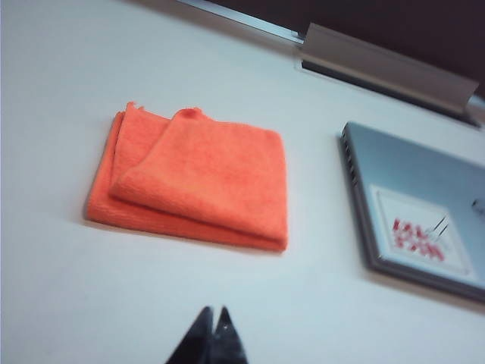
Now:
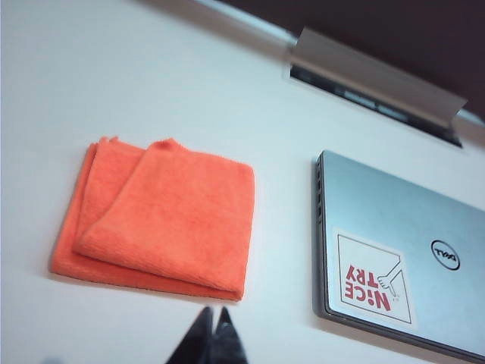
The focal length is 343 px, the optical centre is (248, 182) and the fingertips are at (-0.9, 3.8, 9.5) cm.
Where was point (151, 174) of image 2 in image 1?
[180, 136]
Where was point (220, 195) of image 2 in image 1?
[250, 156]
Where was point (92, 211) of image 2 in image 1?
[126, 164]
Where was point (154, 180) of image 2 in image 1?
[184, 141]
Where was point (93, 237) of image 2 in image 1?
[130, 177]
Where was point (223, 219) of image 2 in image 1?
[257, 176]
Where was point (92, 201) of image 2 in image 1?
[125, 155]
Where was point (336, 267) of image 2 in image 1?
[381, 220]
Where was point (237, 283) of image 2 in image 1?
[280, 231]
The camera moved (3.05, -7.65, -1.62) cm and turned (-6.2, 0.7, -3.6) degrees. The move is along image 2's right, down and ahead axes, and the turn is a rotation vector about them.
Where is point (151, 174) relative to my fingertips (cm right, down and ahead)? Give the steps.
In image 1: (180, 136)
Lens distortion: small
Without the rotation = (180, 136) rotated by (6.2, -0.7, 3.6) degrees = (178, 93)
Shift in y = 93 - 174 = -81 px
Pixels from centre = 93 - 182 = -89 px
Depth = (focal length · move down - pixels from centre · move ahead) / shift = (343 · (-7.65) - (-89) · (-1.62)) / (-81) = (-2623.95 - 144.18) / (-81) = -2768.13 / (-81) = 34.2 cm
Right of the camera = (x - centre x) · depth / focal length = (151 - 248) · 34.2 / 343 = -9.7 cm
Down from the camera = (y - centre y) · depth / focal length = (174 - 182) · 34.2 / 343 = -0.8 cm
Offset = (right, down, depth) - fingertips = (-9.7, -0.8, 34.2) - (-0.9, 3.8, 9.5) = (-8.8, -4.6, 24.7) cm
Between the fingers? no
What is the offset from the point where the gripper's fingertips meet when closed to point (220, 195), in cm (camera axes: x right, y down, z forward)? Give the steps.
In image 1: (250, 156)
Lens distortion: small
Without the rotation = (250, 156) rotated by (6.2, -0.7, 3.6) degrees = (249, 118)
Shift in y = 118 - 195 = -77 px
Pixels from centre = 118 - 182 = -64 px
Depth = (focal length · move down - pixels from centre · move ahead) / shift = (343 · (-7.65) - (-64) · (-1.62)) / (-77) = (-2623.95 - 103.68) / (-77) = -2727.63 / (-77) = 35.4 cm
Right of the camera = (x - centre x) · depth / focal length = (220 - 248) · 35.4 / 343 = -2.9 cm
Down from the camera = (y - centre y) · depth / focal length = (195 - 182) · 35.4 / 343 = 1.3 cm
Offset = (right, down, depth) - fingertips = (-2.9, 1.3, 35.4) - (-0.9, 3.8, 9.5) = (-2.0, -2.5, 25.9) cm
Between the fingers? no
